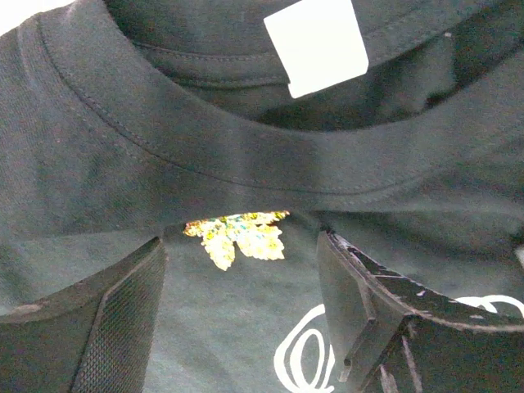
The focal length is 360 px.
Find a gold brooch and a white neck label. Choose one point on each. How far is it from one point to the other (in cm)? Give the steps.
Gold brooch: at (246, 229), depth: about 15.5 cm
White neck label: at (313, 30), depth: about 12.3 cm
Gap across the image: about 7.6 cm
Depth gap = 15.5 - 12.3 = 3.2 cm
Total distance = sqrt(gap across the image^2 + depth gap^2) = sqrt(7.6^2 + 3.2^2) = 8.2 cm
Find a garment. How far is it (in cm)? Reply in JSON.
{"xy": [96, 138], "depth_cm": 13.6}
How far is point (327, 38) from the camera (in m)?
0.124
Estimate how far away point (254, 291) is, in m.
0.175
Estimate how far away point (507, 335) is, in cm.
4.4
